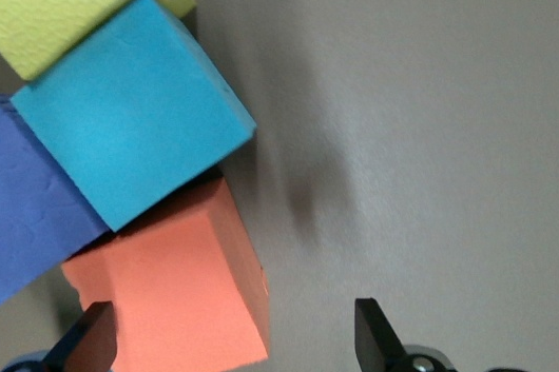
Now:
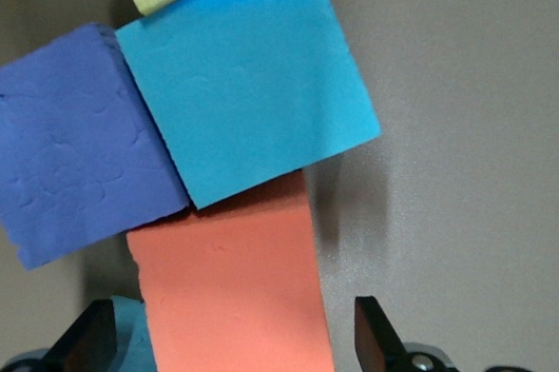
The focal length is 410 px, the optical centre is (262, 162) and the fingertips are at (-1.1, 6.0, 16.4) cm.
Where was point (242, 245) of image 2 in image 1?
[159, 254]
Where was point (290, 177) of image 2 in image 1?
[198, 187]
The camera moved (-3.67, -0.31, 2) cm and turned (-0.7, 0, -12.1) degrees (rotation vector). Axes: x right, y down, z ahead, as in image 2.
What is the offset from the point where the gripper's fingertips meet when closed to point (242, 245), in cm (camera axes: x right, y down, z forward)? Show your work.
Match in image 1: (159, 254)
Lens distortion: small
With the camera's turn undone = (159, 254) rotated by (0.7, 0, 12.1) degrees = (143, 225)
Disparity in x = 143 − 242 = -99 px
Pixels from centre = 143 − 262 = -119 px
Depth = (focal length × move right − pixels from centre × move ahead) / disparity = (410 × (-3.67) − (-119) × 2) / (-99) = (-1504.7 − (-238)) / (-99) = -1266.7 / (-99) = 12.8 cm
Right of the camera = (x − centre x) × depth / focal length = (242 − 262) × 12.8 / 410 = -0.6 cm
Down from the camera = (y − centre y) × depth / focal length = (245 − 162) × 12.8 / 410 = 2.6 cm
From the fingertips = (right, down, depth) − fingertips = (-0.6, 2.6, 12.8) − (-1.1, 6.0, 16.4) = (0.5, -3.4, -3.6) cm
Would closing now pinch that exact spot? no
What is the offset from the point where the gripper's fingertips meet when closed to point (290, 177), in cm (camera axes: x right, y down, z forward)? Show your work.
Match in image 1: (198, 187)
Lens distortion: small
With the camera's turn undone = (198, 187) rotated by (0.7, 0, 12.1) degrees = (195, 168)
Disparity in x = 195 − 290 = -95 px
Pixels from centre = 195 − 262 = -67 px
Depth = (focal length × move right − pixels from centre × move ahead) / disparity = (410 × (-3.67) − (-67) × 2) / (-95) = (-1504.7 − (-134)) / (-95) = -1370.7 / (-95) = 14.4 cm
Right of the camera = (x − centre x) × depth / focal length = (290 − 262) × 14.4 / 410 = 1.0 cm
Down from the camera = (y − centre y) × depth / focal length = (177 − 162) × 14.4 / 410 = 0.5 cm
From the fingertips = (right, down, depth) − fingertips = (1.0, 0.5, 14.4) − (-1.1, 6.0, 16.4) = (2.1, -5.5, -2.0) cm
Would closing now pinch that exact spot? no
